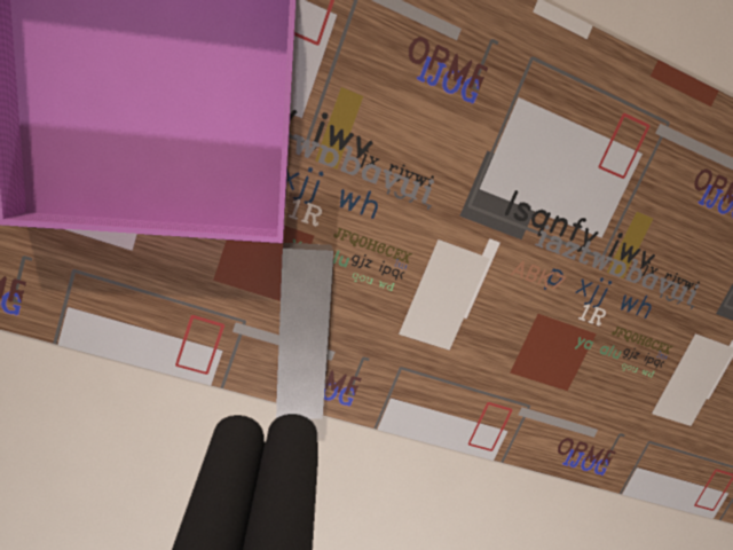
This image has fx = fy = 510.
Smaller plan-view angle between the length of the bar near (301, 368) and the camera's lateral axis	85°
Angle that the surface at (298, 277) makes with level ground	0°
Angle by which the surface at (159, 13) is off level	0°
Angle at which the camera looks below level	72°
